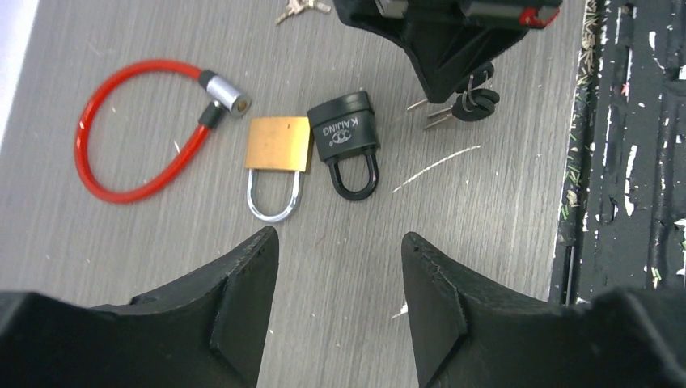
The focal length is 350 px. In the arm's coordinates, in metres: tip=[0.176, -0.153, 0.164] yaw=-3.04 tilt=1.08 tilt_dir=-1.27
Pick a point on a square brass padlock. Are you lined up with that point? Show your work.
Square brass padlock: at (277, 145)
Where the gripper would land, going straight down: (404, 247)
Gap right in the picture ~ -0.110 m
Gap up in the picture ~ 0.094 m
Picture right, in the arm's axes = (cos(yaw), sin(yaw)) = (cos(-3.04), sin(-3.04)) = (-0.995, -0.101)
Picture up, in the arm's axes = (-sin(yaw), cos(yaw)) = (0.101, -0.995)
Move = gap right * picture right + gap up * picture up = -0.110 * (-0.995, -0.101) + 0.094 * (0.101, -0.995) = (0.119, -0.082) m
Goal = tip + move = (0.176, -0.153) + (0.119, -0.082) = (0.295, -0.235) m
Distance to move = sqrt(0.119**2 + (-0.082)**2) = 0.145 m
Lined up (within 0.02 m)? 0.145 >= 0.02, so no
